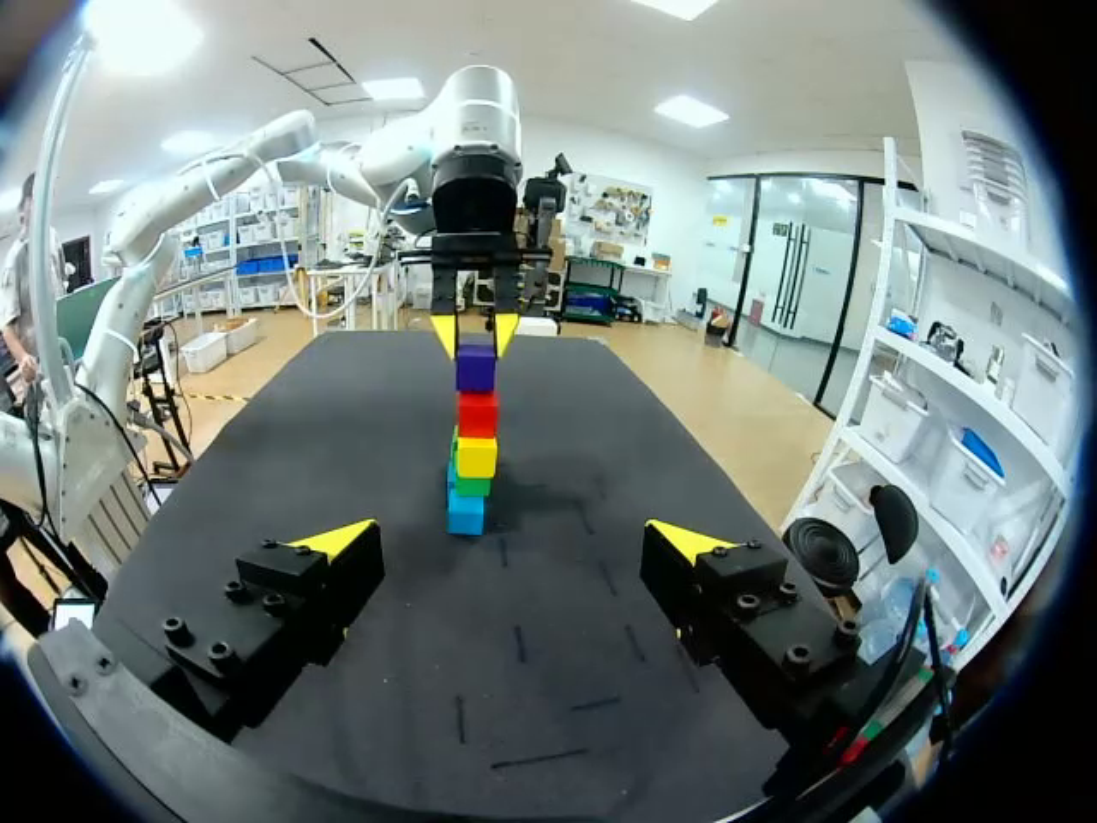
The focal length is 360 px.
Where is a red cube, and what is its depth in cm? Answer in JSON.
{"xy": [477, 407], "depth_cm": 27.7}
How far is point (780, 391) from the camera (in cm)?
288.1
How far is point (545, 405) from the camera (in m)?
0.55
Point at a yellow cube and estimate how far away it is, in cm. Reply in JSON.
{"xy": [477, 453], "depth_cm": 28.0}
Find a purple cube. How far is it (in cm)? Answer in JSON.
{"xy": [473, 355], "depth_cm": 26.8}
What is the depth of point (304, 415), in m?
0.44
